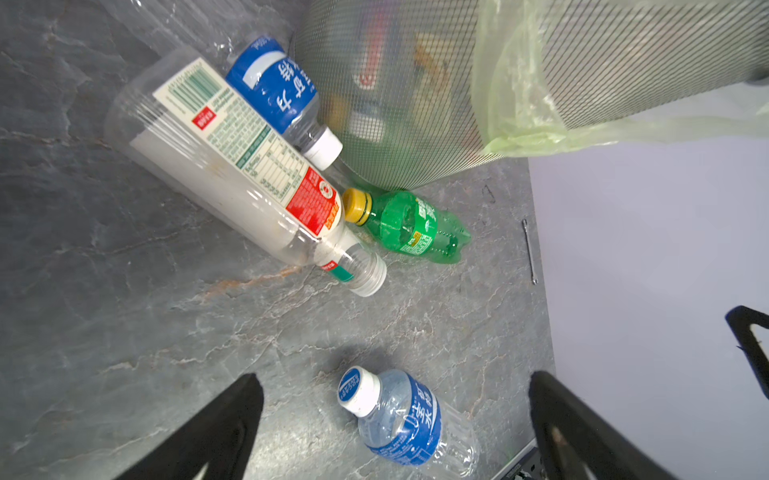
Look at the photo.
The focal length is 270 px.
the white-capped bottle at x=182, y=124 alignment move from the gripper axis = left: 10 cm, up: 7 cm
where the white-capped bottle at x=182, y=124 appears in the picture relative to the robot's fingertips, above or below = above
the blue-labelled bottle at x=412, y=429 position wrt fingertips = right: 2 cm, down: 14 cm, forward: 7 cm
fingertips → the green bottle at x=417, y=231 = 19 cm
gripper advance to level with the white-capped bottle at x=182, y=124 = 9 cm
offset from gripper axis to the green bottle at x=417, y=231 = right: 3 cm, down: 3 cm
